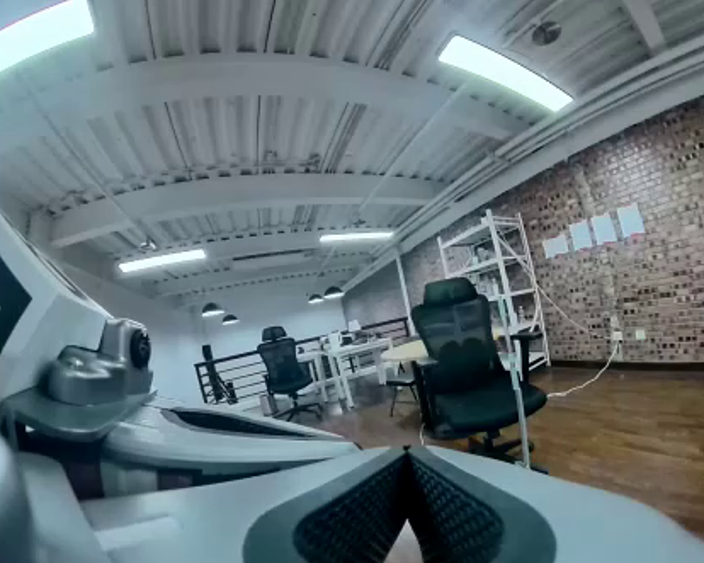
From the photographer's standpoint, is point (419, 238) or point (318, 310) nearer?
point (419, 238)

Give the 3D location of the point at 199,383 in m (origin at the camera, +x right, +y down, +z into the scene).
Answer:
(-2.883, 1.758, 4.366)

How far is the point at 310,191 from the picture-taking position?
3.25 metres

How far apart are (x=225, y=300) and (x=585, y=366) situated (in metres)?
6.79

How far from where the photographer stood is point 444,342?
1.47 meters

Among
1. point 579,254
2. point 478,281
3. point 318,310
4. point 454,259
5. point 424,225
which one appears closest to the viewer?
point 579,254

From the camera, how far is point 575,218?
7.070 feet

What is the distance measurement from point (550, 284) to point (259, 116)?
141.20 inches

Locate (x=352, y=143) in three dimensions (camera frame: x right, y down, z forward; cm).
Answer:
(-3.5, -158.6, 289.2)

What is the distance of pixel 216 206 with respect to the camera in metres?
2.90

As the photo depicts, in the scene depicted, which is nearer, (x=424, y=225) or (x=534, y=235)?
(x=534, y=235)

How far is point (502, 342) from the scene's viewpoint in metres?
3.23

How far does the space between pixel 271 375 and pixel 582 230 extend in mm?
4209

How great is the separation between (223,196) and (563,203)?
3863 mm

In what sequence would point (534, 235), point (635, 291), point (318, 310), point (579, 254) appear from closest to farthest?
point (635, 291) < point (579, 254) < point (534, 235) < point (318, 310)

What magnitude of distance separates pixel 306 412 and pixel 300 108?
3.54m

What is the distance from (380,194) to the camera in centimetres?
354.8

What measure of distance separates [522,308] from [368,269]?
3700mm

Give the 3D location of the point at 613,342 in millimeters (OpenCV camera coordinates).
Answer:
(2697, 555, 1768)

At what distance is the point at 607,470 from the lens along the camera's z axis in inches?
27.38

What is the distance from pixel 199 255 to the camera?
352.4 centimetres

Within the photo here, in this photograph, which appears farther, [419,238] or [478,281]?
[419,238]

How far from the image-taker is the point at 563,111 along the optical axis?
1731 mm
